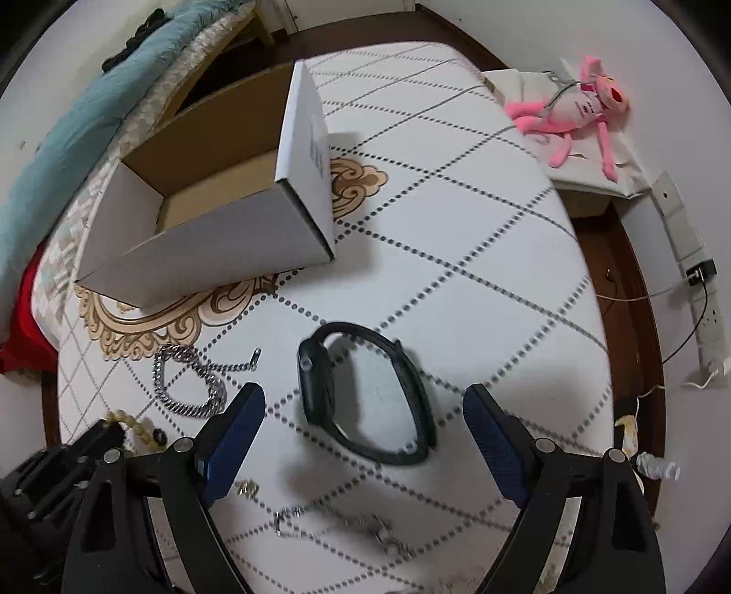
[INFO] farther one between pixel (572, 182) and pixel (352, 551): Pixel (572, 182).
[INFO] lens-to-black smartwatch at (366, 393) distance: 5.3 in.
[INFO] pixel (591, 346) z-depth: 4.6 in.
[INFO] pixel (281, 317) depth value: 6.0 in.
